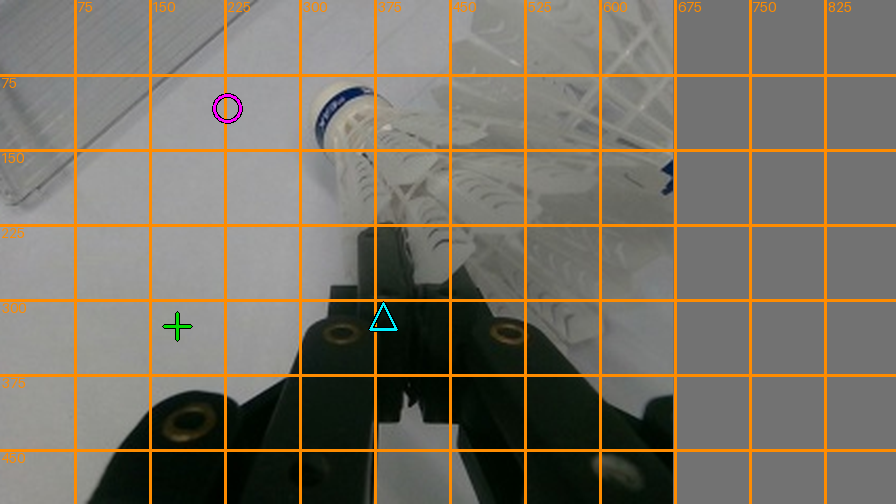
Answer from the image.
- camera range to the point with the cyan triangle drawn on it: 7.9 centimeters
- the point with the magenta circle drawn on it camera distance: 18.9 centimeters
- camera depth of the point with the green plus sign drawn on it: 15.5 centimeters
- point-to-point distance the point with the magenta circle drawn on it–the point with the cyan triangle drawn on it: 14.0 centimeters
